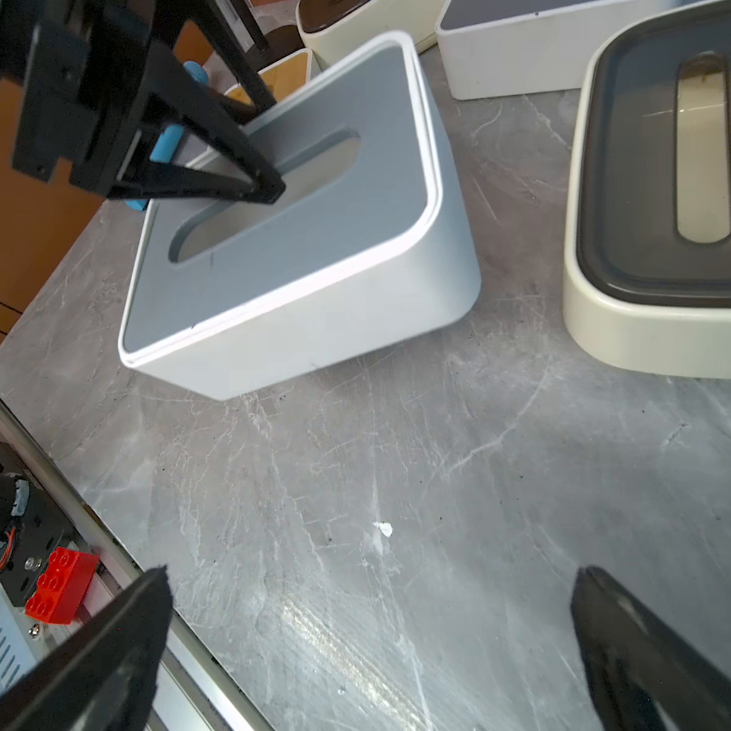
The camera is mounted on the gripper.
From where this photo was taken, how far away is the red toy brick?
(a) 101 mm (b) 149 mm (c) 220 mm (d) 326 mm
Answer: d
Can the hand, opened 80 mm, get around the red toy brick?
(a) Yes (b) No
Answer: a
